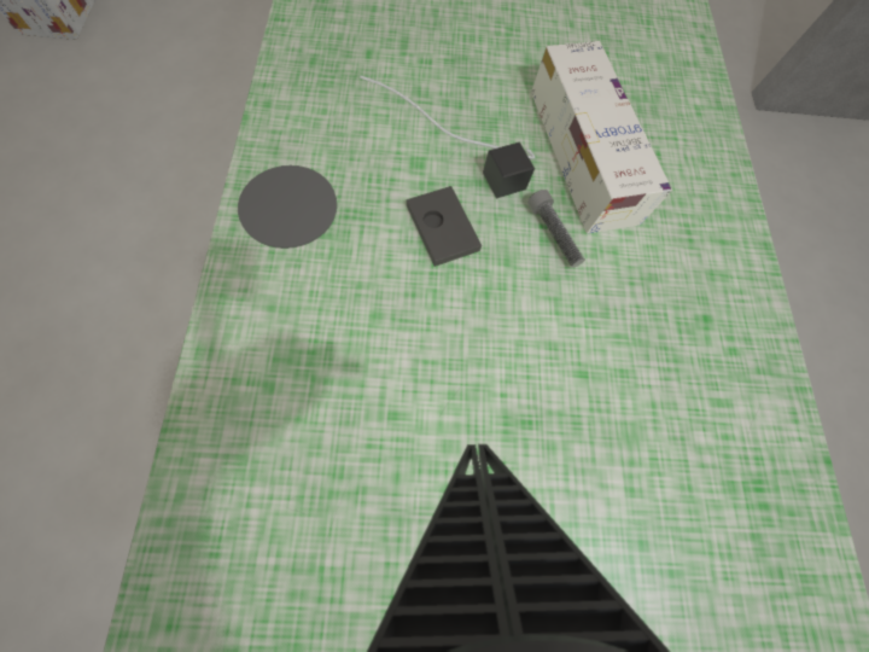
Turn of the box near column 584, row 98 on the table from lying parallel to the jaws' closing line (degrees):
79 degrees
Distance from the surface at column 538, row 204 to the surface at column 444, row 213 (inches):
4 in
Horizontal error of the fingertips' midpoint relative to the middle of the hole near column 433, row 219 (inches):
10 in
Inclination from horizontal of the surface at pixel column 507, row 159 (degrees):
0 degrees
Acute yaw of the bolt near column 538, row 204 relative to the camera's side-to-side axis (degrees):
66 degrees
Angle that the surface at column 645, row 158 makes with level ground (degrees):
0 degrees
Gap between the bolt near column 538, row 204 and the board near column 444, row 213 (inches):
3 in
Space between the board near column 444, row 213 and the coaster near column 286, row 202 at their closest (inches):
3 in
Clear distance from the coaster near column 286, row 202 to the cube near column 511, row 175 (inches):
7 in
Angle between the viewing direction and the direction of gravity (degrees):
20 degrees
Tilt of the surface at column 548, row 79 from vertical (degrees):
0 degrees
